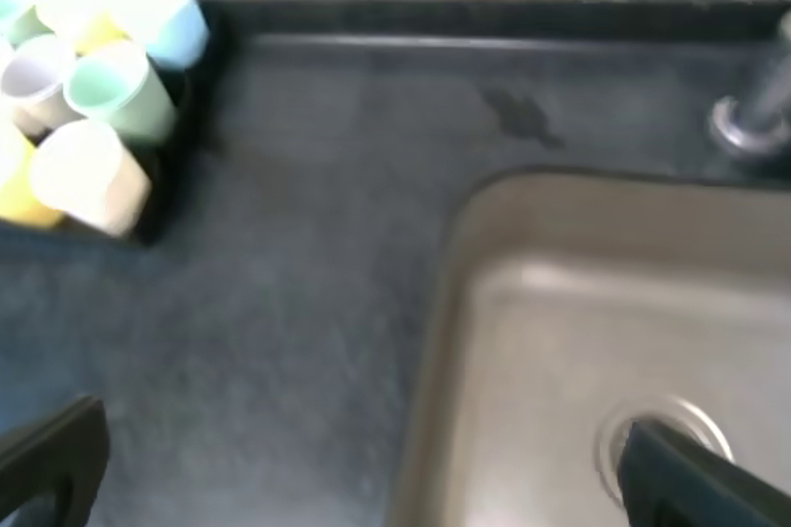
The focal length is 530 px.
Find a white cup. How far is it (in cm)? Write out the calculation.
Location: (39, 67)
Edges: (0, 86), (65, 80)
Span in the image = sqrt((65 - 0)^2 + (86 - 80)^2) = 65 px
True span ≈ 5.5 cm
Depth = focal length * true span / span in the image = 530 * 5.5 / 65 = 44.8 cm
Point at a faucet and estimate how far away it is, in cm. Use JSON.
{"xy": [749, 125], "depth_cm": 38.6}
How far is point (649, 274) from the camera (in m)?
0.38
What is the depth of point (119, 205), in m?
0.42
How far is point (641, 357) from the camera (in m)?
0.35
